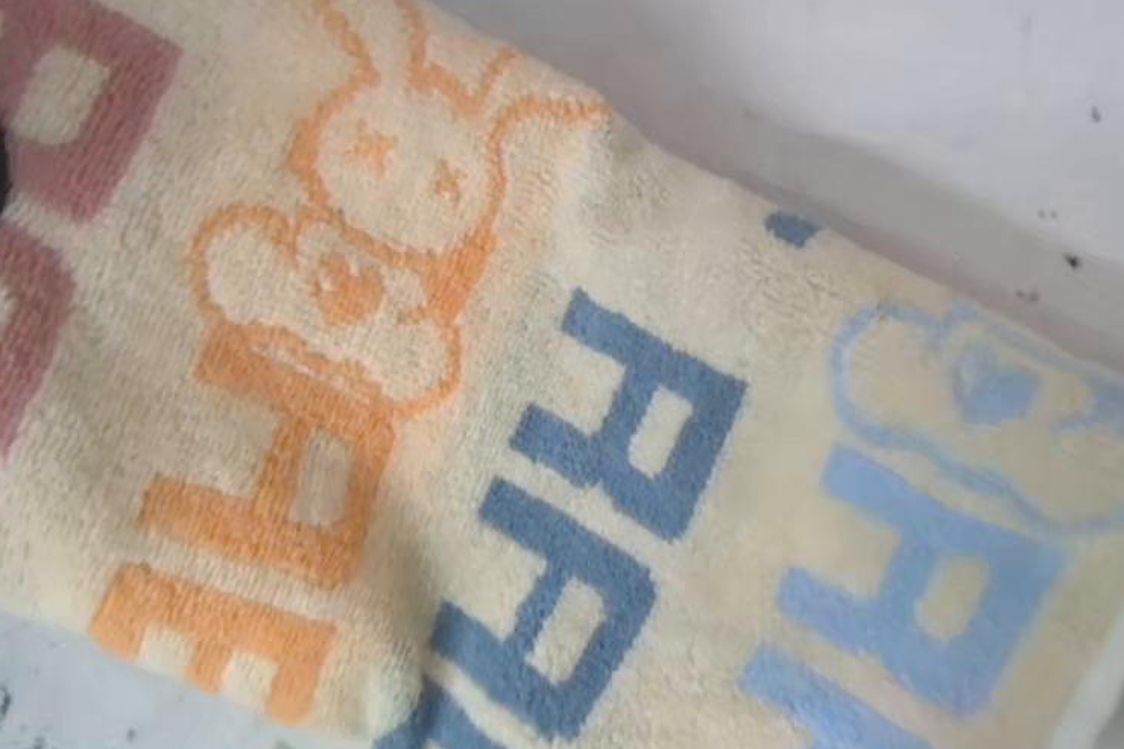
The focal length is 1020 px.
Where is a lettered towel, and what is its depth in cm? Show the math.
Location: (391, 403)
Edge pixels: (223, 692), (558, 73)
Span in the image = sqrt((558 - 223)**2 + (692 - 73)**2) = 704 px
Real span ~ 12.6 cm
Depth = focal length * real span / span in the image = 1020 * 12.6 / 704 = 18.3 cm
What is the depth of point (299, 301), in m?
0.190
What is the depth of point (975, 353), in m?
0.172
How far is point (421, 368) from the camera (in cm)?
19.7
